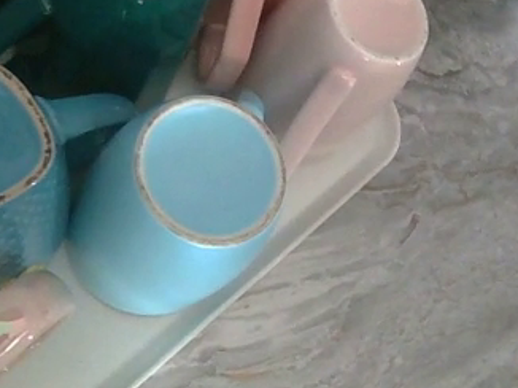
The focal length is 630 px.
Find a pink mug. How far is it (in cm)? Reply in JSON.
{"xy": [336, 53], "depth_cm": 27.3}
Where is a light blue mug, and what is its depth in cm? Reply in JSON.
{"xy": [177, 212], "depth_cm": 21.3}
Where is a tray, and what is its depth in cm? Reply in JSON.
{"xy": [92, 363], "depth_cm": 28.4}
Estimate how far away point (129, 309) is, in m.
0.281
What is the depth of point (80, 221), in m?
0.252
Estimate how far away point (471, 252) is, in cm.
39.6
